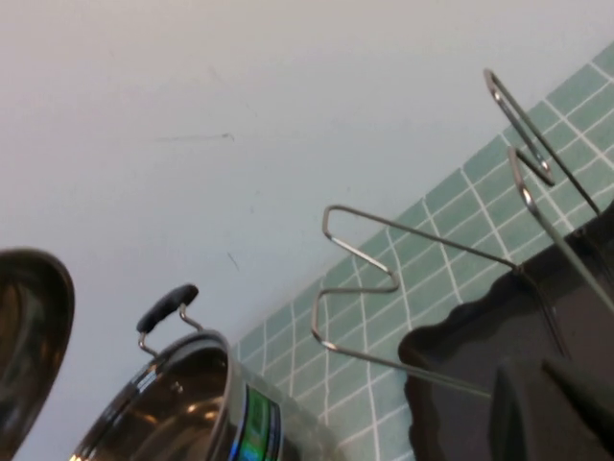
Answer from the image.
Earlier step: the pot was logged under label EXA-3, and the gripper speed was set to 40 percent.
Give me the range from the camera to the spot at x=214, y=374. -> About 19.1 in.
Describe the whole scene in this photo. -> The tilted view shows a shiny metal pot with a dark-topped handle at the lower left, near another curved metallic object at the edge. Bent metal wires extend from a dark item on the right. Behind them is a wall with green tiles below and a plain pale surface above.
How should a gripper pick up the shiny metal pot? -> Grasp its side handle and keep it level.
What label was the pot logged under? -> EXA-3
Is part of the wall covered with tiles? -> Yes, it is.
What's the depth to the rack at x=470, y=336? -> About 17.4 in.
